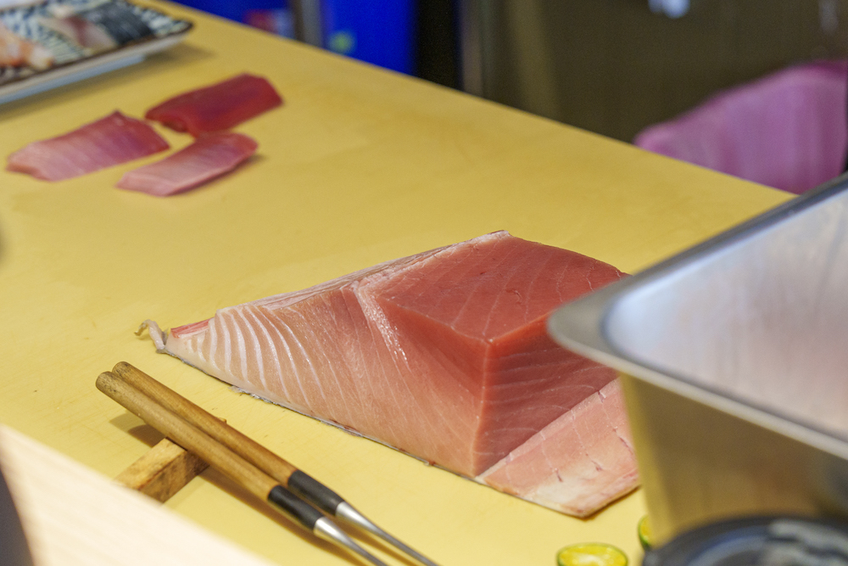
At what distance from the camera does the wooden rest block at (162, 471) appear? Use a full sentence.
The wooden rest block at (162, 471) is at a depth of 67.1 cm.
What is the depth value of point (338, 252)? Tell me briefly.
The range from the camera to point (338, 252) is 90.1 cm.
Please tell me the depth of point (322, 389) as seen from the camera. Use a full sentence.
The distance from the camera to point (322, 389) comes out to 73.3 cm.
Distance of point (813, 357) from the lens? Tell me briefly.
Along the camera's viewing axis, point (813, 357) is 65.7 cm out.
